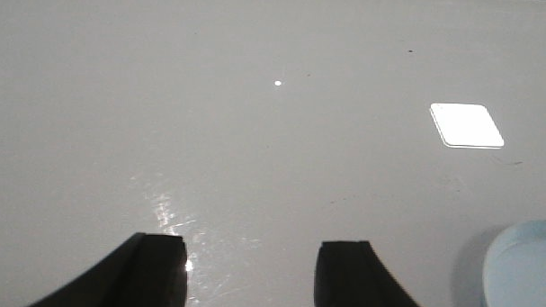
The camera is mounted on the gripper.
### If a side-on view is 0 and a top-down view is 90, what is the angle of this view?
45 degrees.

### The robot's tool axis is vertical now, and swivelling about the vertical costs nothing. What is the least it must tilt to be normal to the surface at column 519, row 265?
4 degrees.

